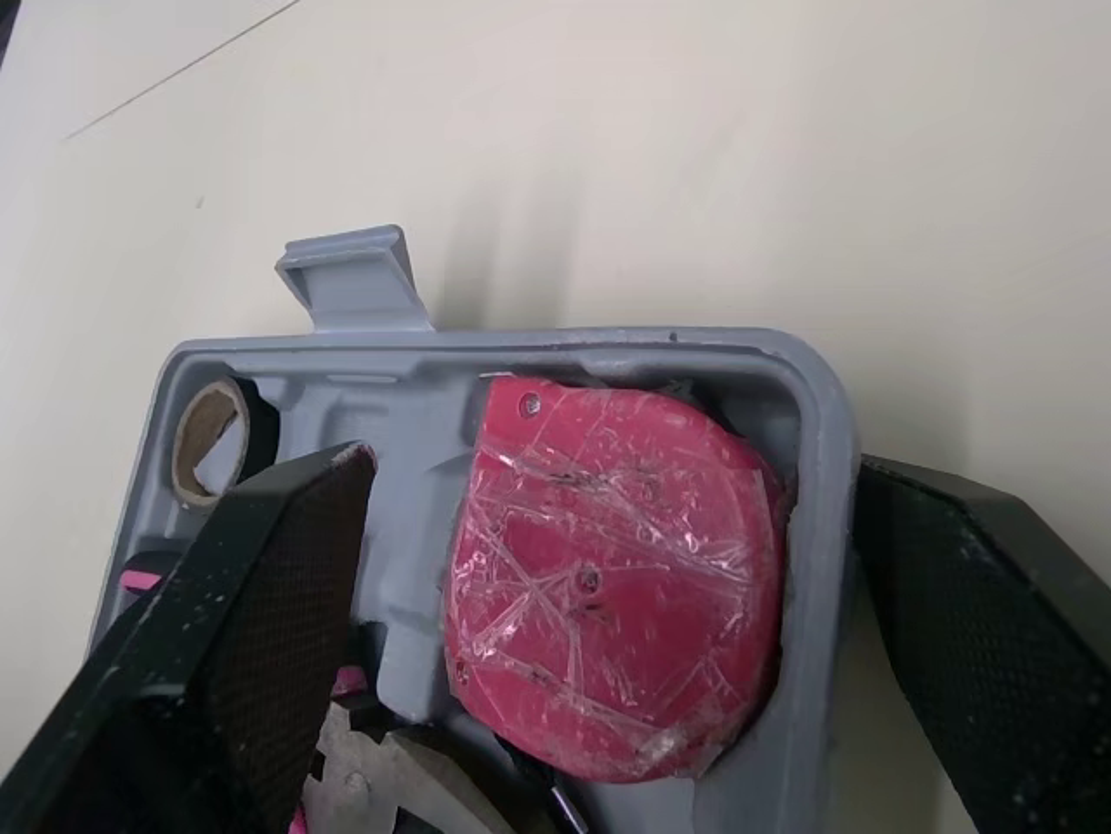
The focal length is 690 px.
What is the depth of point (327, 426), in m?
0.18
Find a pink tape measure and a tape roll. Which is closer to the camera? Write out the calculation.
Pink tape measure: pixel (608, 575), depth ≈ 10.0 cm
Tape roll: pixel (214, 436), depth ≈ 19.9 cm
Depths: 10.0 < 19.9
Closer: pink tape measure
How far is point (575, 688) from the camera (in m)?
0.10
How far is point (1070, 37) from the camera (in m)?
0.10
